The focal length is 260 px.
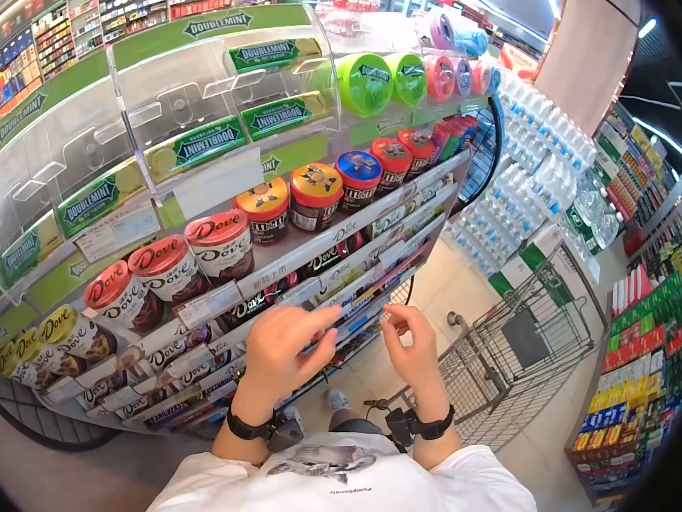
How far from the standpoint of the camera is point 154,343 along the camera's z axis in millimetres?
227

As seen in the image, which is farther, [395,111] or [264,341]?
[395,111]

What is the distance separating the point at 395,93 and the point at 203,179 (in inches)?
8.23

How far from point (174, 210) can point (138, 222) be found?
3.3 cm

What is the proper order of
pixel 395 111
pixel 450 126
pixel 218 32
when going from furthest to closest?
1. pixel 450 126
2. pixel 395 111
3. pixel 218 32

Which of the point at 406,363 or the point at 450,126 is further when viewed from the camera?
the point at 450,126

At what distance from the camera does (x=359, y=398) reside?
4.100 ft

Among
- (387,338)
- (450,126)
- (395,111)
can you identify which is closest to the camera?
(395,111)

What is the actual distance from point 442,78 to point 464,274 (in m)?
1.996

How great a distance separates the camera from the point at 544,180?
1110mm

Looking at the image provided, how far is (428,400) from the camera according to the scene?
0.311 metres

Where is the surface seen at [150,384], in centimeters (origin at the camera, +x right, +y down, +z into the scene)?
(-26.4, 19.0, 26.6)

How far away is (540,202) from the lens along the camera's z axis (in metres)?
1.215

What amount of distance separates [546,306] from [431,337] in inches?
57.80

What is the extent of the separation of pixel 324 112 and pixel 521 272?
5.895ft

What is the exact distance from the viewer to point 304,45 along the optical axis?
16.8 cm

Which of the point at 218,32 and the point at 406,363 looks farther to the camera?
the point at 406,363

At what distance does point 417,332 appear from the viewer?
1.002ft

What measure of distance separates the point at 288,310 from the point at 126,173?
0.615 feet

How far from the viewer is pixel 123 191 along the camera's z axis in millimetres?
133

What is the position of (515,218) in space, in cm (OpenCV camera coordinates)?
(116.2, -22.6, 144.4)

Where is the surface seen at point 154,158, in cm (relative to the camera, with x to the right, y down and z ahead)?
(-13.3, -6.9, 14.3)

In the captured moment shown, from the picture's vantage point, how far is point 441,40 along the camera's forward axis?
0.265 m
